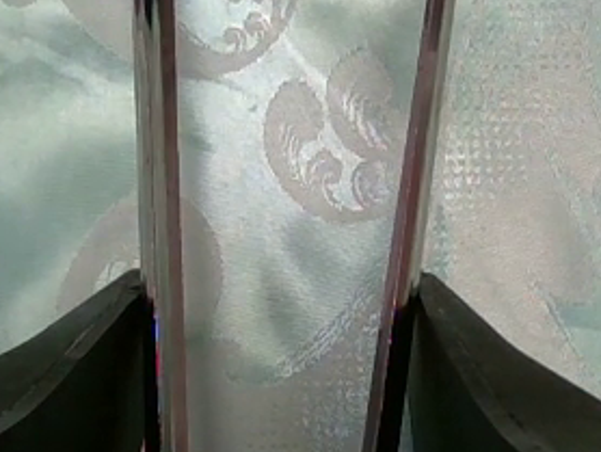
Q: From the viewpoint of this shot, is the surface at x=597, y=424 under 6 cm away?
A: no
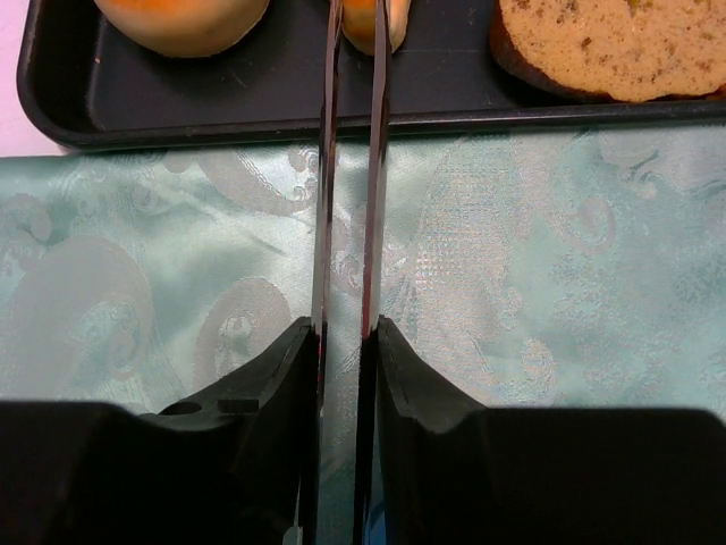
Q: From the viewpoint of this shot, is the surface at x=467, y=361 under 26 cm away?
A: yes
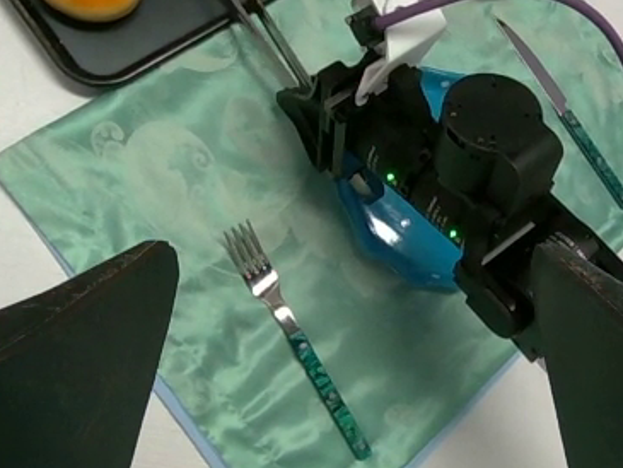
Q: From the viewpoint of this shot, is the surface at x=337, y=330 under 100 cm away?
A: yes
